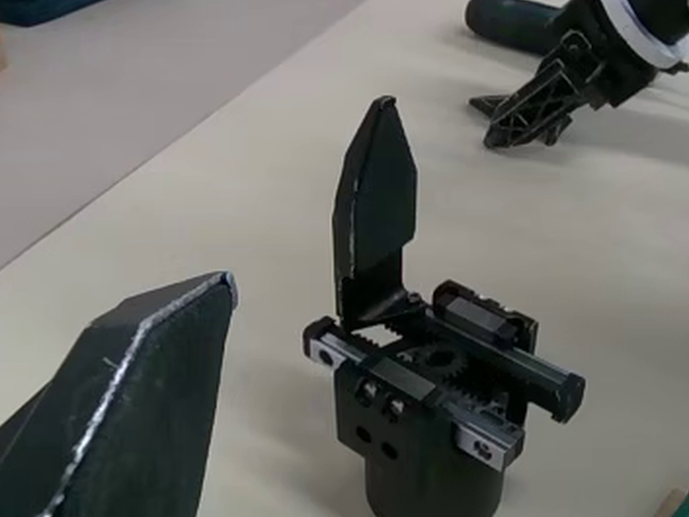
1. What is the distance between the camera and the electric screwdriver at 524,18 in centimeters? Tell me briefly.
Roughly 57.9cm from the viewpoint.
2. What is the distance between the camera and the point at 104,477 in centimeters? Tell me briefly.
Roughly 6.8cm from the viewpoint.
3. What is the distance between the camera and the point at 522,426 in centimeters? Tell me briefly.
Roughly 22.7cm from the viewpoint.
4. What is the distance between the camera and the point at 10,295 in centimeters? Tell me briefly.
Roughly 37.1cm from the viewpoint.
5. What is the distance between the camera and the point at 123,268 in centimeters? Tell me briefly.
Roughly 38.4cm from the viewpoint.
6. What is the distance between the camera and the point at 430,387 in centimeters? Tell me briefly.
Roughly 21.9cm from the viewpoint.
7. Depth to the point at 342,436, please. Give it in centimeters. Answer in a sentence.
I'd say 23.9cm.
